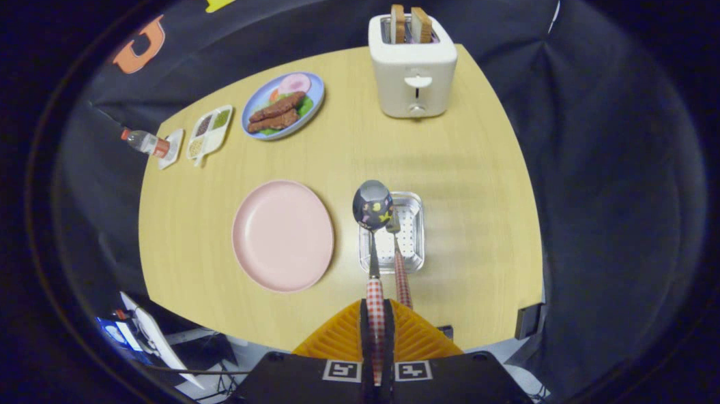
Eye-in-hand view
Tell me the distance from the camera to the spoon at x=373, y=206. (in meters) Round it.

0.18

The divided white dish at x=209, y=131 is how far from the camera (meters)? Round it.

0.45

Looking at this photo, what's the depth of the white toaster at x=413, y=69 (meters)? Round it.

0.24

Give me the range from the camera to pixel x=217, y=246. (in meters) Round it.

0.39

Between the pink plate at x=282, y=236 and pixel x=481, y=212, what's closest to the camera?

pixel x=481, y=212

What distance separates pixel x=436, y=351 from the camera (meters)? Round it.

0.07

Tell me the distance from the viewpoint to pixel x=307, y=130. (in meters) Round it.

0.42

